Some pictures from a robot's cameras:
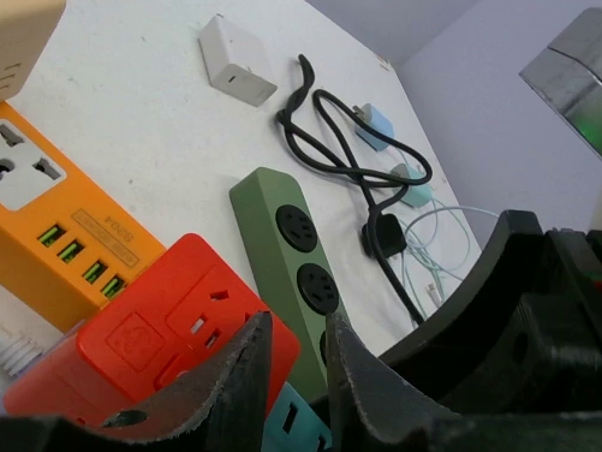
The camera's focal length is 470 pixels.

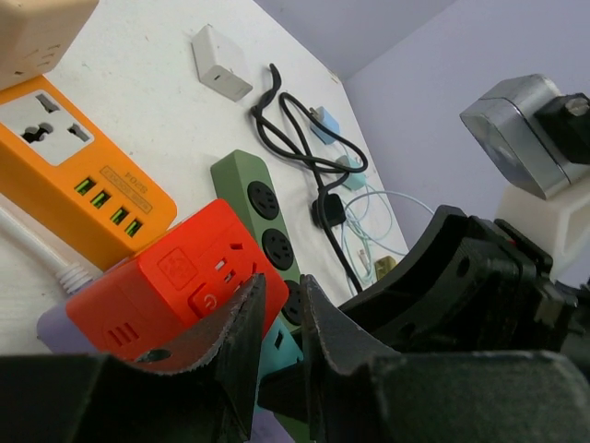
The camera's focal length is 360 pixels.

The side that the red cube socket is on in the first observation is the left.
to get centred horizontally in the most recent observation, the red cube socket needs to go right.
